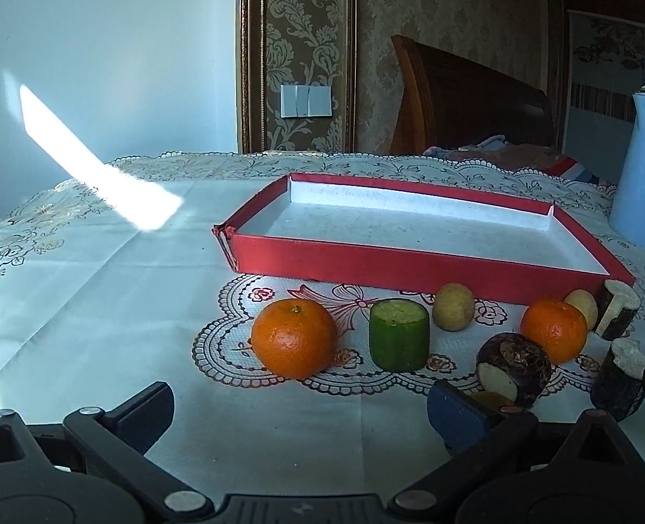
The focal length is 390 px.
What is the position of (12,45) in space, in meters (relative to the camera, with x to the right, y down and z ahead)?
(-0.632, -0.474, 0.535)

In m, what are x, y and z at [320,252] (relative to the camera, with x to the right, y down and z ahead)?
(-0.001, -0.006, 0.263)

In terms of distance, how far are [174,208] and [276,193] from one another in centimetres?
12.3

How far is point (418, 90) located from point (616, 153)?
9.007 ft

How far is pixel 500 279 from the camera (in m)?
0.252

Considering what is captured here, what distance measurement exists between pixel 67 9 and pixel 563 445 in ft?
3.238

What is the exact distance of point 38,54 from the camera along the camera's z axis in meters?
0.584

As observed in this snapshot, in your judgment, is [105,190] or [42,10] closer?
[105,190]

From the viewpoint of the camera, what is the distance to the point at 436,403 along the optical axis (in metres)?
0.126

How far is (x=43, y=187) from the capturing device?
0.700 metres

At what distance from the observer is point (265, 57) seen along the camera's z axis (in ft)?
2.895

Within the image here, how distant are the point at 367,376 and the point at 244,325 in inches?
3.13

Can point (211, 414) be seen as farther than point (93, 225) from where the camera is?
No

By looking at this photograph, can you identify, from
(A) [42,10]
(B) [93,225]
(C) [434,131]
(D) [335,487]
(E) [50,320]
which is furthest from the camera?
(C) [434,131]

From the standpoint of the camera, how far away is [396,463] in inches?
5.70

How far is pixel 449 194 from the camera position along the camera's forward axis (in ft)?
1.357

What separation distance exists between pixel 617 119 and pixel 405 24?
271.0 cm

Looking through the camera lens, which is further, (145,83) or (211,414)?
(145,83)

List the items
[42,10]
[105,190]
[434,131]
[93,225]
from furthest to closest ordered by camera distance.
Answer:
[434,131] > [42,10] > [105,190] > [93,225]

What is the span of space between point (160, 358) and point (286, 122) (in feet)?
2.984

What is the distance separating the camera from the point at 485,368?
0.180 metres

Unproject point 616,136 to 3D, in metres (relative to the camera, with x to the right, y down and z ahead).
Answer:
(2.619, -1.160, 2.643)

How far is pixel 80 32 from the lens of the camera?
62.6 centimetres
